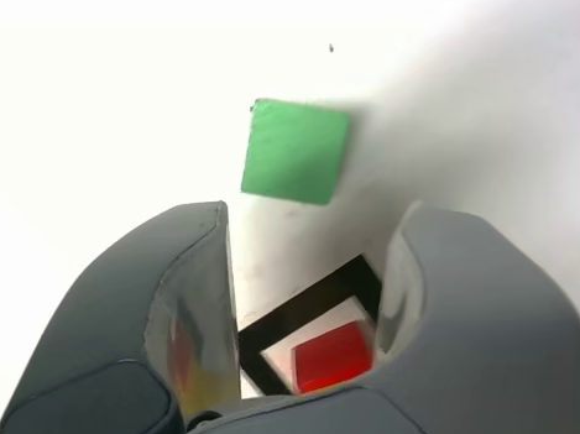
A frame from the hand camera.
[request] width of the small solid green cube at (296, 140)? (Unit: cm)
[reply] 3.9 centimeters.
